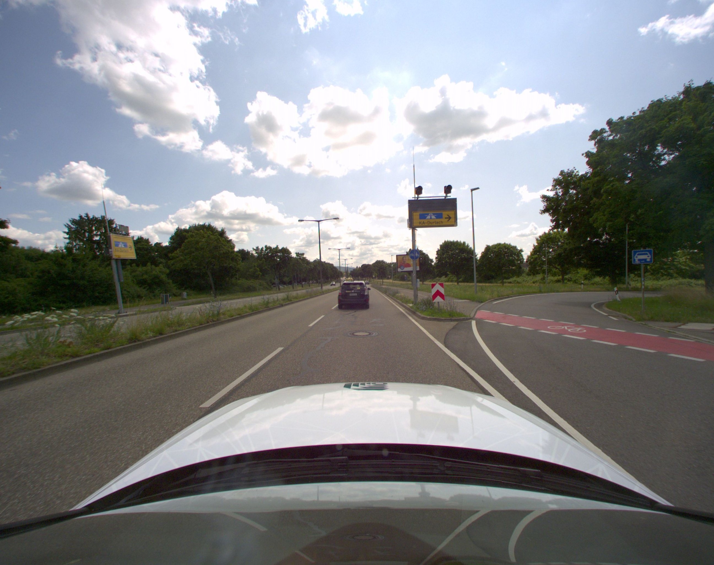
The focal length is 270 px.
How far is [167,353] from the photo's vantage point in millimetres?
6081

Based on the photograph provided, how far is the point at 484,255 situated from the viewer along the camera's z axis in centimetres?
6467

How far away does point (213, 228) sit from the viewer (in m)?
46.6

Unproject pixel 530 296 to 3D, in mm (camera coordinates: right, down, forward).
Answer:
(14691, 1377, 23301)

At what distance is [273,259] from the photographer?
5667 centimetres

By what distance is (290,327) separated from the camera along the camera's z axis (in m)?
9.05

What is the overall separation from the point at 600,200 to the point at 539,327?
1234cm

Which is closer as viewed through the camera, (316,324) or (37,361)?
(37,361)

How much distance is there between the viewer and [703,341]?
7.29 m

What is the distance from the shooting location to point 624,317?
11.9m

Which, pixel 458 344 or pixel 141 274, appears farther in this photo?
pixel 141 274

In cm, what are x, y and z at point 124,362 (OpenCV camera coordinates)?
(-480, 161, 540)

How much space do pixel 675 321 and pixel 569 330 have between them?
5.74 m

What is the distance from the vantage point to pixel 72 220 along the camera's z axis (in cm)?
4874

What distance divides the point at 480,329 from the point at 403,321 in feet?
8.95

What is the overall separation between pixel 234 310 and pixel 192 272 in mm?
34730

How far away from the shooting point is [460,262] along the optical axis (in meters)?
67.1

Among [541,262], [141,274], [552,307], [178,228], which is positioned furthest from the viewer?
[541,262]

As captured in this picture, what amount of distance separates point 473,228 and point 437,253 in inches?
2087

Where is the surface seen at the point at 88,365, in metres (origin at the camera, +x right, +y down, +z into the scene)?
(-5.29, 1.60, 5.17)

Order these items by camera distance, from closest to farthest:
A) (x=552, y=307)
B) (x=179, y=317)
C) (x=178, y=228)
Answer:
(x=179, y=317) < (x=552, y=307) < (x=178, y=228)

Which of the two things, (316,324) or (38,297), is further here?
(38,297)

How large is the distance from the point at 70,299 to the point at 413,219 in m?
32.0
